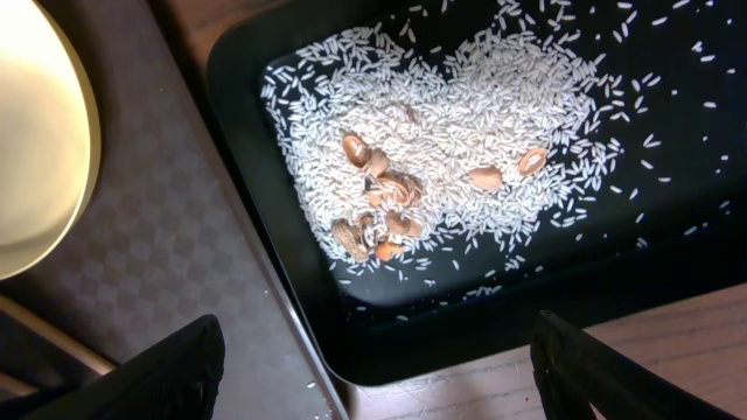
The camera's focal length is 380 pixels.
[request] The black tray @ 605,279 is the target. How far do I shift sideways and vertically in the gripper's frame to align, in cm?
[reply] 13.0 to the right, 5.2 down
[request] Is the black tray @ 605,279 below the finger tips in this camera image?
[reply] no
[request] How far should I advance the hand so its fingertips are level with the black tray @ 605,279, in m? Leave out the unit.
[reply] 0.103
